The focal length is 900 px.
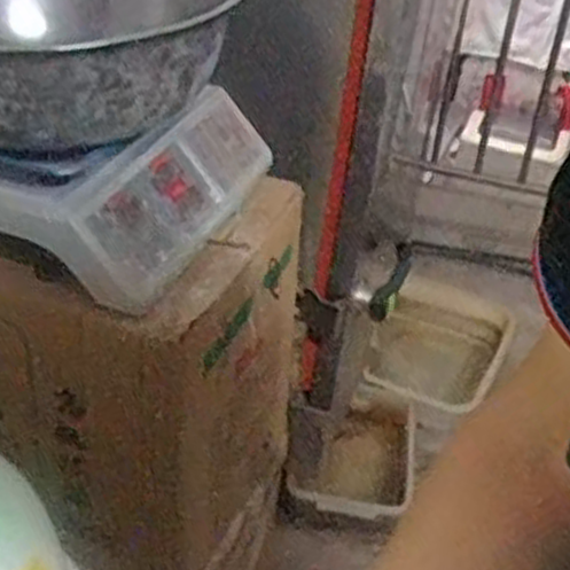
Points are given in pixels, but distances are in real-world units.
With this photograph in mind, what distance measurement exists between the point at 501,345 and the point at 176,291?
96.6cm

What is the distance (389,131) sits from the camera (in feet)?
3.645

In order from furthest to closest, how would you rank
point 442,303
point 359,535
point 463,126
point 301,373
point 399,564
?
point 463,126 > point 442,303 > point 359,535 > point 301,373 > point 399,564

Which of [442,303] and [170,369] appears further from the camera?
[442,303]

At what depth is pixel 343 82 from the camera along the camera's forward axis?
0.998m

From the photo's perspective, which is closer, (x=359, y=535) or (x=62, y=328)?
(x=62, y=328)

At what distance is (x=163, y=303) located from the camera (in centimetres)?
74.6

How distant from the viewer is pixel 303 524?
132.7 cm

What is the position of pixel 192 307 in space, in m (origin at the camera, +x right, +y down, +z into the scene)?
(-0.078, 0.019, 0.757)

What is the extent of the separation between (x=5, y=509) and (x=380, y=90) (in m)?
0.703

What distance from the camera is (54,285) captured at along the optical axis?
0.721 meters

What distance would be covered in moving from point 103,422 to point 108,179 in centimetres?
22.1

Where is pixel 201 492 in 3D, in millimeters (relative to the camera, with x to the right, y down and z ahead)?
(-87, 217, 934)

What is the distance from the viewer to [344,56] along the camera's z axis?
978 millimetres

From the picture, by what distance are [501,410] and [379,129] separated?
695 mm

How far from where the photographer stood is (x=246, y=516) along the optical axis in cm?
101.5

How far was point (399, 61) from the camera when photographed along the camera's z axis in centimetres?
105.5

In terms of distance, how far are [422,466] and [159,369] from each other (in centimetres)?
80.7

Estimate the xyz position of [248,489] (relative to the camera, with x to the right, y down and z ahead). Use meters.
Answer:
(-0.041, 0.229, 1.006)

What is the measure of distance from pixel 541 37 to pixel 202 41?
2.097 metres

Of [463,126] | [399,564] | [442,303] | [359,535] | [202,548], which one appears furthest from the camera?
[463,126]

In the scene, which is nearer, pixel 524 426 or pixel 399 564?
pixel 524 426

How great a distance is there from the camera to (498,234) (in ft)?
6.248
